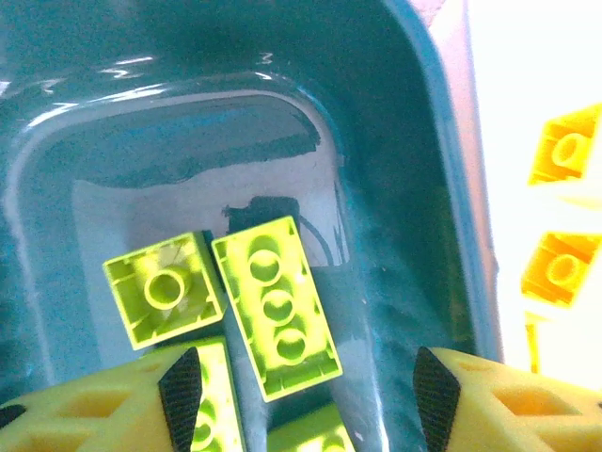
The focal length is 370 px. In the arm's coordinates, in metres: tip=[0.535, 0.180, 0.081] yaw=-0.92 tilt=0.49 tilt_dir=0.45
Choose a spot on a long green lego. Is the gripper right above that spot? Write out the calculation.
Long green lego: at (277, 306)
Where the gripper would land: (295, 324)
Offset right in the picture: about -0.006 m
Offset up in the picture: about 0.007 m
Picture right, in the arm's axes = (cos(yaw), sin(yaw)) = (cos(-0.92), sin(-0.92)) = (0.606, -0.796)
Picture up, in the arm's axes = (-sin(yaw), cos(yaw)) = (0.796, 0.606)
Move = offset right * picture right + offset up * picture up = -0.006 * (0.606, -0.796) + 0.007 * (0.796, 0.606) = (0.002, 0.009) m
Target = tip + move = (0.535, 0.180) + (0.002, 0.009) = (0.537, 0.189) m
Distance to move = sqrt(0.002^2 + 0.009^2) = 0.009 m
Lined up (within 0.02 m)? 0.009 < 0.02, so yes
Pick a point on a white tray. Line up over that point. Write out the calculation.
White tray: at (527, 75)
Where the gripper would land: (295, 324)
Offset right in the picture: about 0.103 m
Offset up in the picture: about 0.101 m
Picture right, in the arm's axes = (cos(yaw), sin(yaw)) = (cos(-0.92), sin(-0.92)) = (0.606, -0.796)
Picture up, in the arm's axes = (-sin(yaw), cos(yaw)) = (0.796, 0.606)
Move = offset right * picture right + offset up * picture up = 0.103 * (0.606, -0.796) + 0.101 * (0.796, 0.606) = (0.143, -0.021) m
Target = tip + move = (0.535, 0.180) + (0.143, -0.021) = (0.678, 0.159) m
Distance to move = sqrt(0.143^2 + (-0.021)^2) = 0.145 m
Lined up already (within 0.02 m)? 0.145 >= 0.02, so no
